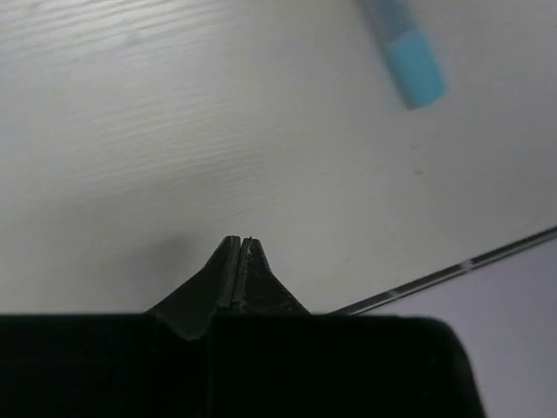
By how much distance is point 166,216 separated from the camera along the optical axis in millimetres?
236

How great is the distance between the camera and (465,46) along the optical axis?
0.882 ft

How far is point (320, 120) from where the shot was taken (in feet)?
0.822

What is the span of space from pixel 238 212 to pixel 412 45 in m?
0.143

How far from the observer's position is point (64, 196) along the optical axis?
0.215 meters

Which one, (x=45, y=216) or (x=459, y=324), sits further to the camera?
(x=459, y=324)

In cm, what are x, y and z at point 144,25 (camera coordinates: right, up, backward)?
(-7.0, 9.5, -20.4)

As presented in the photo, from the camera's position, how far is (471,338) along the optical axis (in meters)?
0.346

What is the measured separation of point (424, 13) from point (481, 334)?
0.846 feet

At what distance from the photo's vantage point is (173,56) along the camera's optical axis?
0.699 feet

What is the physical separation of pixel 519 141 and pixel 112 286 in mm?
301

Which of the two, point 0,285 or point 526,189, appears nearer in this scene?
point 0,285

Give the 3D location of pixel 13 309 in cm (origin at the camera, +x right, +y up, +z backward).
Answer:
(-15.1, -5.8, -22.3)

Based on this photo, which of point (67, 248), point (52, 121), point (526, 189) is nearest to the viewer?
point (52, 121)

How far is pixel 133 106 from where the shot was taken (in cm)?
21.4

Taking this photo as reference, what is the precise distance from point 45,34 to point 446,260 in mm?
300

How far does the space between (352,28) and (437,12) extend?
60mm

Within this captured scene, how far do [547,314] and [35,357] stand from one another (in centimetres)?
43.1

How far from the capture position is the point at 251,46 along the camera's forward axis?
22.5 centimetres

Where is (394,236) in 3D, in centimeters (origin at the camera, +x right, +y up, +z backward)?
(8.2, -1.9, -29.3)

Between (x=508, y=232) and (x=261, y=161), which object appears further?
(x=508, y=232)

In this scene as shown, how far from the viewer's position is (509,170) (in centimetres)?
31.1

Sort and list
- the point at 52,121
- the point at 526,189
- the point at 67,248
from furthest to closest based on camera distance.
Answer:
the point at 526,189, the point at 67,248, the point at 52,121
